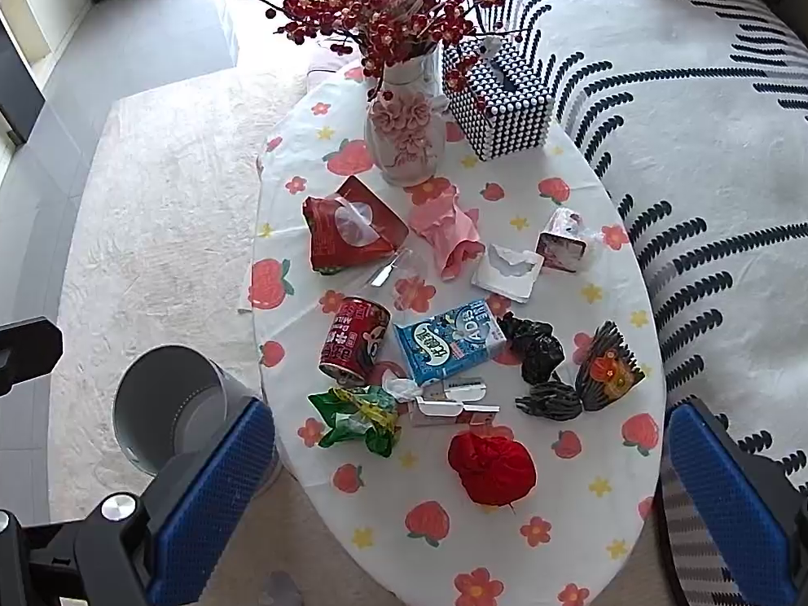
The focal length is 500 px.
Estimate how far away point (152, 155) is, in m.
1.29
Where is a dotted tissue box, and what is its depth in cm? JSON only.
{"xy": [497, 106], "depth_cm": 69.1}
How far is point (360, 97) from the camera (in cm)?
84.5
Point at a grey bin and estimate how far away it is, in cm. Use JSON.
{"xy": [179, 407], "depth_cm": 87.4}
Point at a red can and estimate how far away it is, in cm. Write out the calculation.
Location: (354, 340)
Opposite edges: (327, 333), (378, 350)
Size in pixels = √((378 - 327)² + (350 - 333)²) = 54 px
True size ≈ 6.2 cm
Depth = focal length · true size / size in pixels = 500 · 6.2 / 54 = 57.4 cm
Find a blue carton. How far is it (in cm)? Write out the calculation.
Location: (450, 340)
Opposite edges: (404, 356), (498, 328)
Size in pixels = √((498 - 404)² + (356 - 328)²) = 98 px
True size ≈ 11.4 cm
Depth = focal length · true size / size in pixels = 500 · 11.4 / 98 = 58.2 cm
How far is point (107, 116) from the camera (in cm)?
137.9
